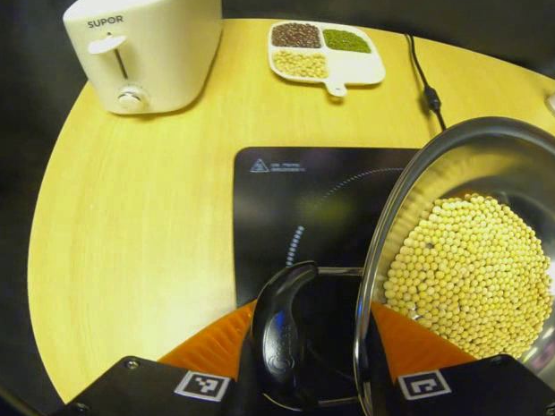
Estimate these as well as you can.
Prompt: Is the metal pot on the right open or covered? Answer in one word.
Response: Open

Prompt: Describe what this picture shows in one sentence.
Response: A gripper with orange fingers holds the black handle of a metal pot of yellow beans over a black cooktop on a wooden table, with a white toaster and a divided tray of beans behind it.

Prompt: Give me the direct distance from the steel pot near (547, 174) to the round wooden table near (135, 228). Use millimeters. No need to be exact.
Response: 351

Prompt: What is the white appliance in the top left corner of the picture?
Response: A toaster

Prompt: What's the length of the vector from the white toaster near (149, 31) to pixel (118, 341) (millimeters)? No need to be exact.
Response: 281

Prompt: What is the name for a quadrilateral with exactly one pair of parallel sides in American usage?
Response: A trapezoid

